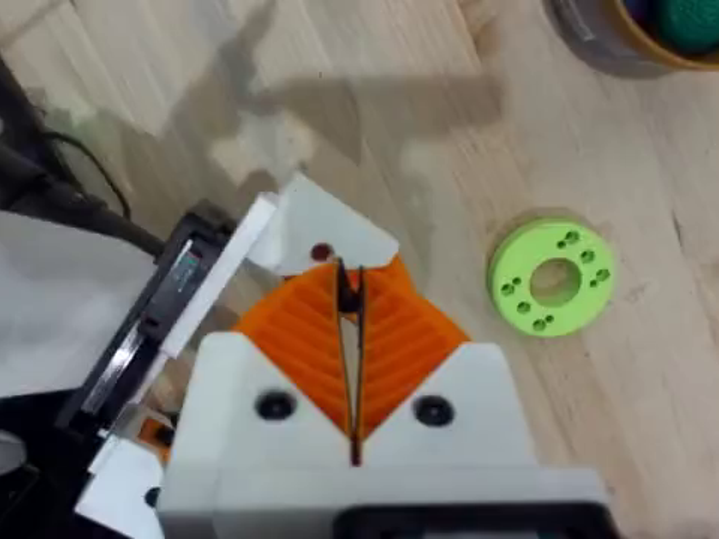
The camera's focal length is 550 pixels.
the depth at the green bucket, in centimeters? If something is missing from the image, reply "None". None
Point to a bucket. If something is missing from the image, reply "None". (x=670, y=35)
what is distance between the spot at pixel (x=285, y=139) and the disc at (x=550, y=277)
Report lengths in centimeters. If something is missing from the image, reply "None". 21.9
